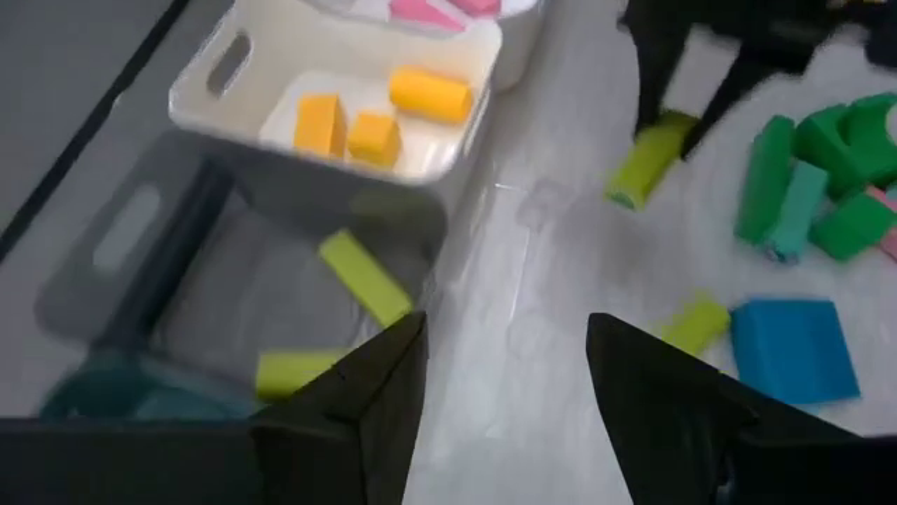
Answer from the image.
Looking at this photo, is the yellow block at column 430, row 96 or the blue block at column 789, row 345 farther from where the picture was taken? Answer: the yellow block
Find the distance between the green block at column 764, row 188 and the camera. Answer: 31 centimetres
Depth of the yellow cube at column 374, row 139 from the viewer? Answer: 33 centimetres
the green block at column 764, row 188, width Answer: 3 centimetres
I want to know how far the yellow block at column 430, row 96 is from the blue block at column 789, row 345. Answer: 29 centimetres
